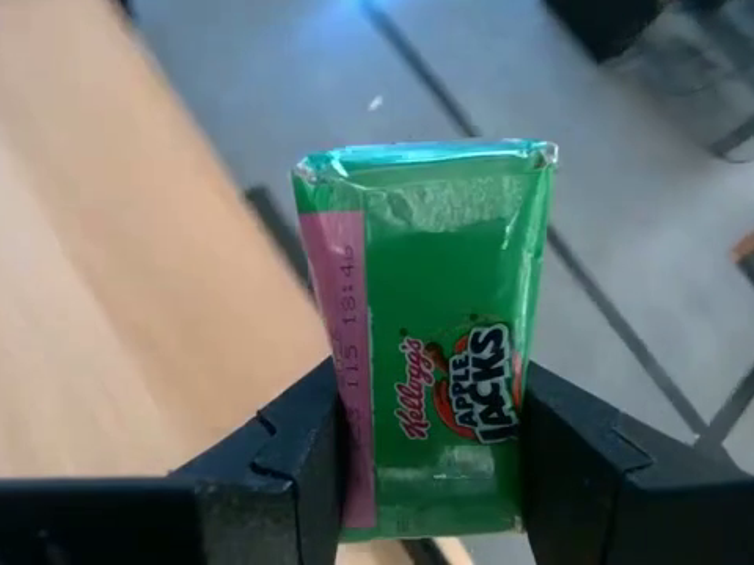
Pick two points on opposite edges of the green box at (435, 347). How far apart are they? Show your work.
Physical size: about 6.5 cm
Opposite edges: (422, 142), (448, 534)
Size in pixels = sqrt((448 - 422)^2 + (534 - 142)^2) = 393 px
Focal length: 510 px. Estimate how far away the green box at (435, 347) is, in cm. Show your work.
Depth = focal length * physical size / size in pixels = 510 * 6.5 / 393 = 8.4 cm
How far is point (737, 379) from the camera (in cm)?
190.4
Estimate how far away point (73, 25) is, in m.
0.339
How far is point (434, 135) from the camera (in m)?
1.864
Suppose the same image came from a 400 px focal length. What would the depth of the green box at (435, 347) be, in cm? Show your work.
Depth = focal length * physical size / size in pixels = 400 * 6.5 / 393 = 6.6 cm
